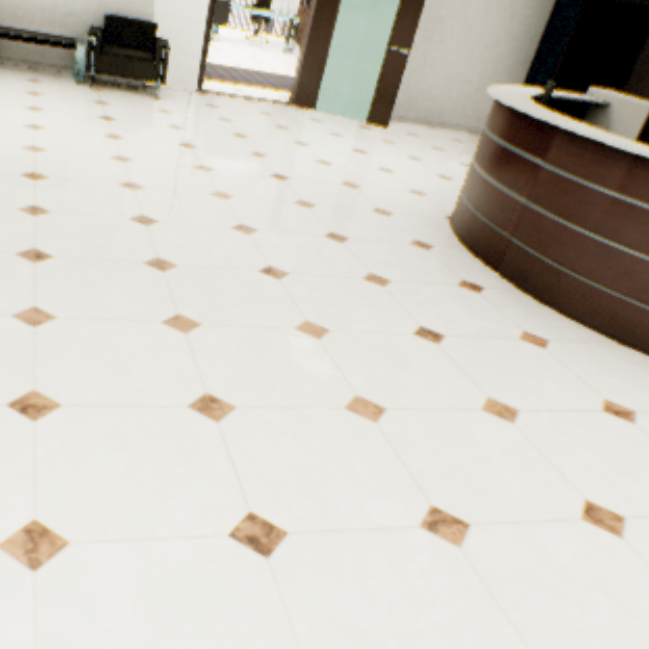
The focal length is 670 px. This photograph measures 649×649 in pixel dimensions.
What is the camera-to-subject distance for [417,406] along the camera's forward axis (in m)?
3.32

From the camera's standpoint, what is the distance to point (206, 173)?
604 centimetres

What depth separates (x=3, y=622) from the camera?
167cm

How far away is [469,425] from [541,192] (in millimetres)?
2394

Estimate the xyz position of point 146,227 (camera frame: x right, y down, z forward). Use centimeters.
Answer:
(-126, -66, 454)

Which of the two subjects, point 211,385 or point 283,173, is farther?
point 283,173

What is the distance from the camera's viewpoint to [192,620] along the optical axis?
1.86 meters

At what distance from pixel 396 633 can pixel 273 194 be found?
4.46 meters

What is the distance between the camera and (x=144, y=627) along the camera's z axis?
1.79 metres

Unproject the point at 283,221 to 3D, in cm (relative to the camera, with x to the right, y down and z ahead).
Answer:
(-37, -79, 534)

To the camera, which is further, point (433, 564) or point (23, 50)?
point (23, 50)

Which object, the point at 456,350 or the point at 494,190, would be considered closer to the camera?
the point at 456,350

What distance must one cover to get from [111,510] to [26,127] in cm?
506

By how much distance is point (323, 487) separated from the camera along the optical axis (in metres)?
2.58

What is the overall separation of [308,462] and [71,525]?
1.00 meters

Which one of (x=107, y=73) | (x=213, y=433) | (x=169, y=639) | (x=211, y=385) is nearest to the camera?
(x=169, y=639)

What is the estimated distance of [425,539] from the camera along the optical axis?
97.4 inches

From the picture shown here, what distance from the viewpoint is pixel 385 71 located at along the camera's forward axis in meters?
9.84

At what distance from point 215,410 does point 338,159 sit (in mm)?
5388

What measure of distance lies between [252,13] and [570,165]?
13428 millimetres

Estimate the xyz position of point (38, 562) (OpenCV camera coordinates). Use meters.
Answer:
(-0.88, 0.73, 1.87)

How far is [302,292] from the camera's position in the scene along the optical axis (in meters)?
4.20

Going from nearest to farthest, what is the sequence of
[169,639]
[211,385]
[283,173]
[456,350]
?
[169,639]
[211,385]
[456,350]
[283,173]
